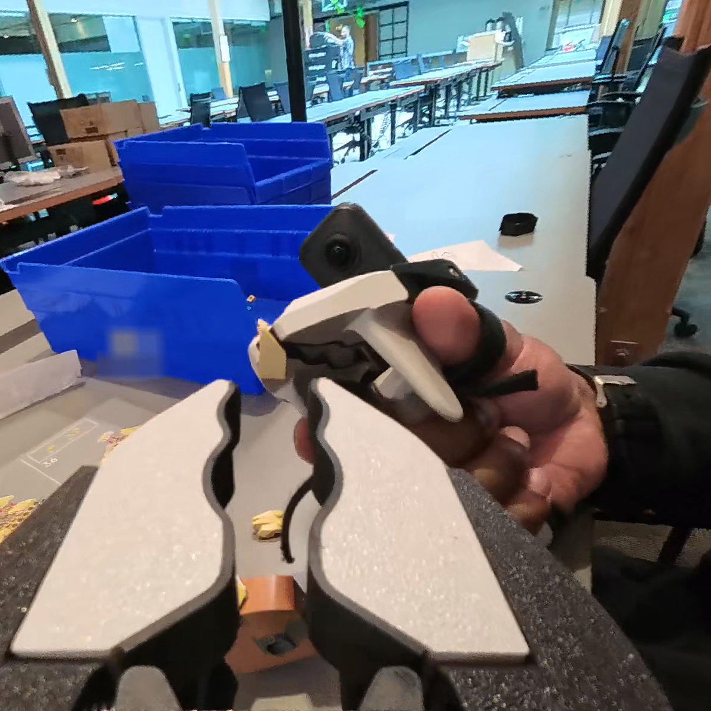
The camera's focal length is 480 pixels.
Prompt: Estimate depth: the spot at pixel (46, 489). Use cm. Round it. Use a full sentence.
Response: From the lens, the spot at pixel (46, 489) is about 29 centimetres away.

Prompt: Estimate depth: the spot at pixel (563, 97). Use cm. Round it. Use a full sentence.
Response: Relative to the camera, the spot at pixel (563, 97) sits at a depth of 405 centimetres.

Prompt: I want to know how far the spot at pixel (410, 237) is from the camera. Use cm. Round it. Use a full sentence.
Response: Seen from the camera, the spot at pixel (410, 237) lies at a depth of 96 centimetres.

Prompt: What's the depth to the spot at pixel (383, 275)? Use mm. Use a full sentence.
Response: In camera coordinates, the spot at pixel (383, 275) has a depth of 178 millimetres.

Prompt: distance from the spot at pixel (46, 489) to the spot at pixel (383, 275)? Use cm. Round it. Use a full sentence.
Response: Measured point to point, the spot at pixel (46, 489) and the spot at pixel (383, 275) are 27 centimetres apart.

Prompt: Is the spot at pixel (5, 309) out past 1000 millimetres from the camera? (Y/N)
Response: N

